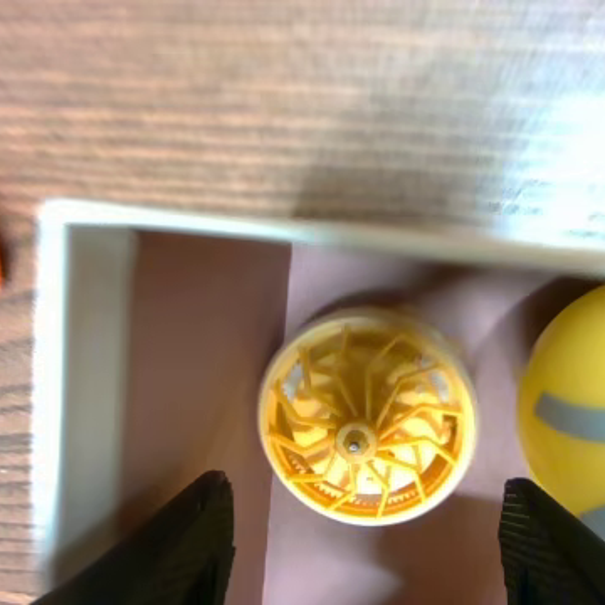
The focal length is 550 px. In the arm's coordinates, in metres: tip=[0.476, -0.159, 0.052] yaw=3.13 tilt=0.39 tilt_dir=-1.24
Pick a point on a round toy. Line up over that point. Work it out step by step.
Round toy: pixel (365, 394)
Spot straight below the gripper: (382, 445)
Gap right in the picture ≈ -0.003 m
Gap up in the picture ≈ 0.012 m
Picture right, in the arm's axes = (cos(yaw), sin(yaw)) = (cos(3.13), sin(3.13)) = (-1.000, 0.012)
Picture up, in the arm's axes = (-sin(yaw), cos(yaw)) = (-0.012, -1.000)
Move = gap right * picture right + gap up * picture up = -0.003 * (-1.000, 0.012) + 0.012 * (-0.012, -1.000) = (0.003, -0.012) m
Goal = tip + move = (0.476, -0.159) + (0.003, -0.012) = (0.479, -0.171) m
Length of the move = sqrt(0.003^2 + (-0.012)^2) = 0.012 m
Lined up to begin with (within 0.02 m)? 0.012 < 0.02, so yes
